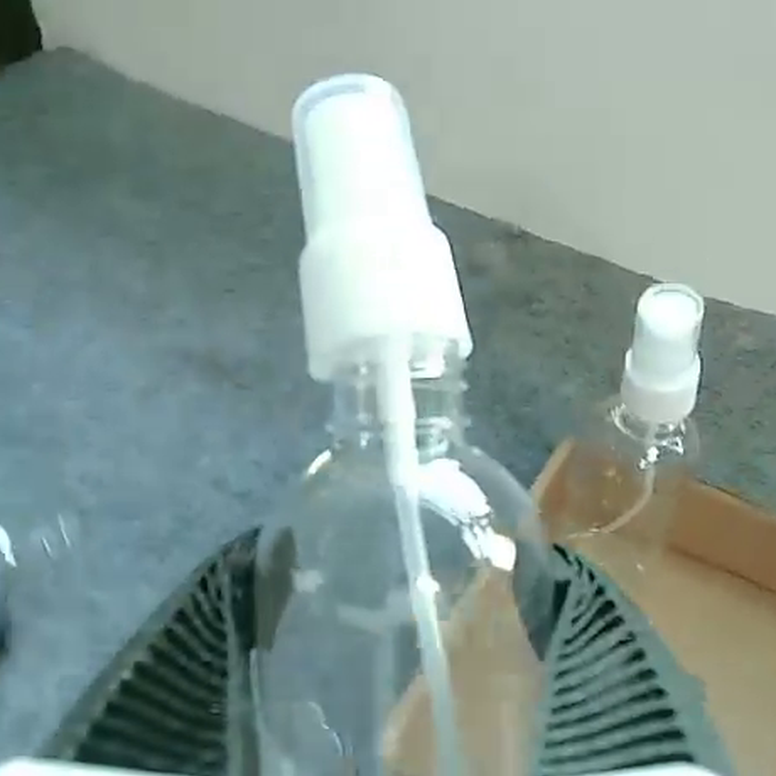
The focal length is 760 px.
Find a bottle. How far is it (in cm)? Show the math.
Pixel: (636, 447)
Opposite edges: (593, 414), (698, 452)
Size in pixels = sqrt((698 - 593)^2 + (452 - 414)^2) = 112 px
Physical size: about 3.5 cm
Depth = focal length * physical size / size in pixels = 760 * 3.5 / 112 = 23.8 cm
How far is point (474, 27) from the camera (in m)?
0.420
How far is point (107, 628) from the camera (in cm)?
29.4
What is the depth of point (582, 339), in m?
0.414
